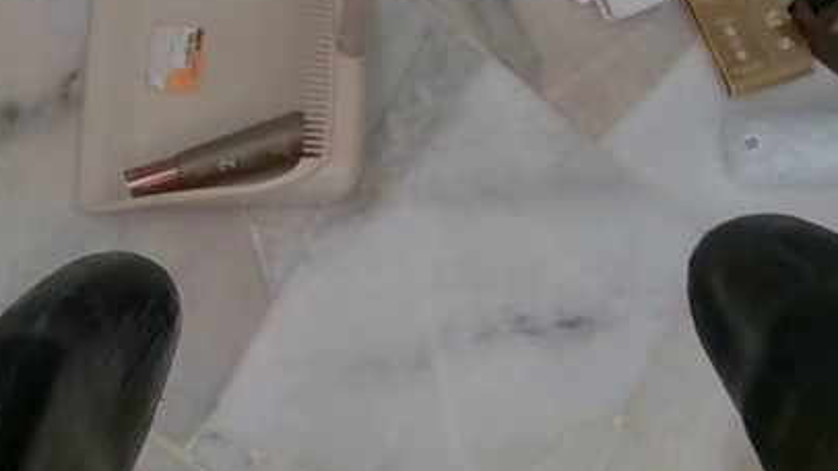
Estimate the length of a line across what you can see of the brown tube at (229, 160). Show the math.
True size: about 15.9 cm
Edge pixels: (132, 193), (302, 137)
Size in pixels = sqrt((302 - 132)^2 + (193 - 137)^2) = 179 px
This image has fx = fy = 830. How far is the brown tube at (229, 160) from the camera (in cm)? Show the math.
Distance from the camera = focal length * true size / size in pixels = 830 * 15.9 / 179 = 73.7 cm
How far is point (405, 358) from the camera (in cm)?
74.6
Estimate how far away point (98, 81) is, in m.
0.775
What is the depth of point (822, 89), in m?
0.858
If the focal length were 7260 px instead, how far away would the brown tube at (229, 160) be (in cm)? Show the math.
Distance from the camera = focal length * true size / size in pixels = 7260 * 15.9 / 179 = 644.9 cm
